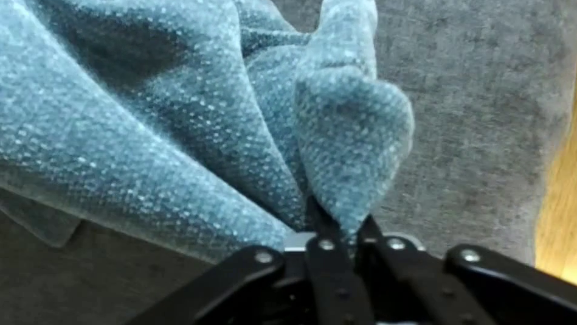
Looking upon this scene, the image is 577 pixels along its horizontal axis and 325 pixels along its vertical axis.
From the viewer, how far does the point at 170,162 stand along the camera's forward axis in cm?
14.3

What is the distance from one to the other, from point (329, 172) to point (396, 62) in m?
0.177

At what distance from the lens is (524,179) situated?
356 millimetres

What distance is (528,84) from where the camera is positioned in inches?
13.04

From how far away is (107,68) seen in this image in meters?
0.164

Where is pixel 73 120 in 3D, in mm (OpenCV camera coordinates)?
(-68, -13, 138)

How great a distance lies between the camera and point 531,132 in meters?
0.344

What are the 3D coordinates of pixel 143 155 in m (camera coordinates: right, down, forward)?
(-0.047, -0.002, 0.140)

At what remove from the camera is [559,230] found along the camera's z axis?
901 mm

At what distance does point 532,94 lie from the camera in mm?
335

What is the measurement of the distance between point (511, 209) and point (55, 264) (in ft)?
1.147

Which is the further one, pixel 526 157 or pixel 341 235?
pixel 526 157

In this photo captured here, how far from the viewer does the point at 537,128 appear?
1.142 ft

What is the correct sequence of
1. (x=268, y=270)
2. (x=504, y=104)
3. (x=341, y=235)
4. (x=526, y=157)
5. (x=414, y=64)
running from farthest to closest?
(x=526, y=157) > (x=504, y=104) > (x=414, y=64) > (x=341, y=235) > (x=268, y=270)

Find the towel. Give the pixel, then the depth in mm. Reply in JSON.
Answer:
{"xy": [106, 168], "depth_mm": 136}

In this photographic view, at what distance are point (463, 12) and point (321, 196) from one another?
216 millimetres

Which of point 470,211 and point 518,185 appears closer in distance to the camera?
point 470,211

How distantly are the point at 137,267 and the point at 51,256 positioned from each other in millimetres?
69
